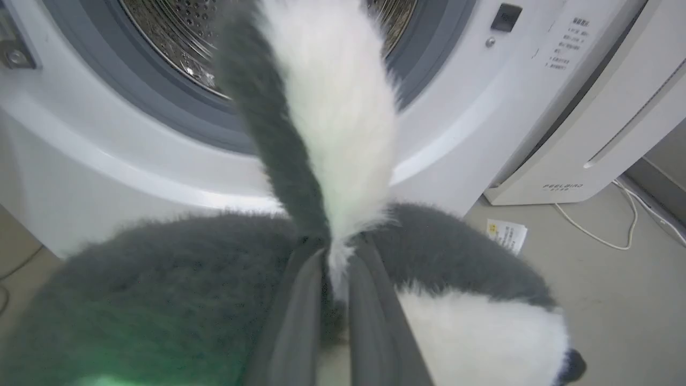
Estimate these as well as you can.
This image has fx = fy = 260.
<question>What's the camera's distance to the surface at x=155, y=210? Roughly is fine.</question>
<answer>Looks like 31 cm.</answer>
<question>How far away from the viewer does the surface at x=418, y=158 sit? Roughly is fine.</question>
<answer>Roughly 33 cm.</answer>
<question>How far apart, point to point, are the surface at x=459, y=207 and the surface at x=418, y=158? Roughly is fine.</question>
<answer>Around 14 cm, point to point.</answer>
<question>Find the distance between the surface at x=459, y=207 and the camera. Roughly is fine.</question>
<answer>The depth is 41 cm.</answer>
